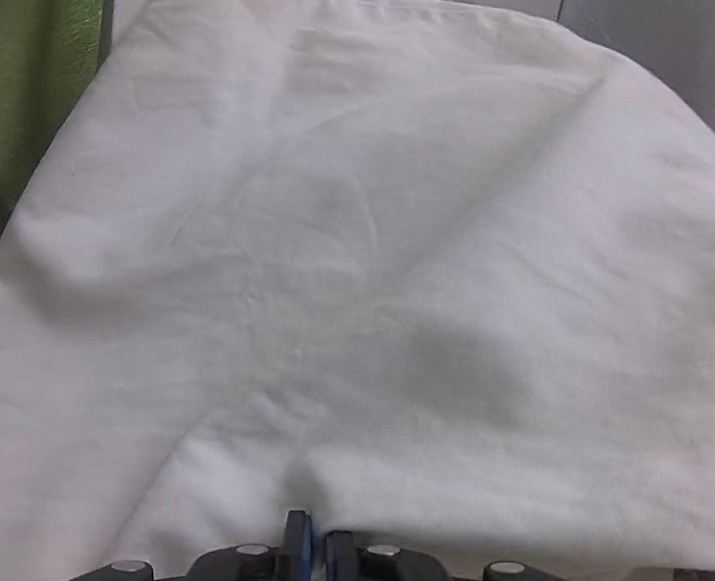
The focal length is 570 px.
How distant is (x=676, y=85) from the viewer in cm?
41.5

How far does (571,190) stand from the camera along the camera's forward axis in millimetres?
162

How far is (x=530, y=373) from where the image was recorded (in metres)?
0.14

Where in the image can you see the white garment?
(397, 263)

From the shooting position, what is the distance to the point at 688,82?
40.5 centimetres

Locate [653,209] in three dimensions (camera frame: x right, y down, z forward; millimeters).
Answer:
(94, -29, 163)

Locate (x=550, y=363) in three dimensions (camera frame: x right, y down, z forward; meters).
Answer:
(0.049, 0.017, 0.138)

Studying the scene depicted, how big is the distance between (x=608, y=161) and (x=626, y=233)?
0.03m

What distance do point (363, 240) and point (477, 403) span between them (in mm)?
61

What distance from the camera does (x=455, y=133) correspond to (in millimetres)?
182

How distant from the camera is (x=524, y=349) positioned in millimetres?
138

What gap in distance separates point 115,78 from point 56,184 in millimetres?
49

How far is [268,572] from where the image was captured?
0.311 ft

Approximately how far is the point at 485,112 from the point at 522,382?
97 mm

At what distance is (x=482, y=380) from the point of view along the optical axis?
137 mm
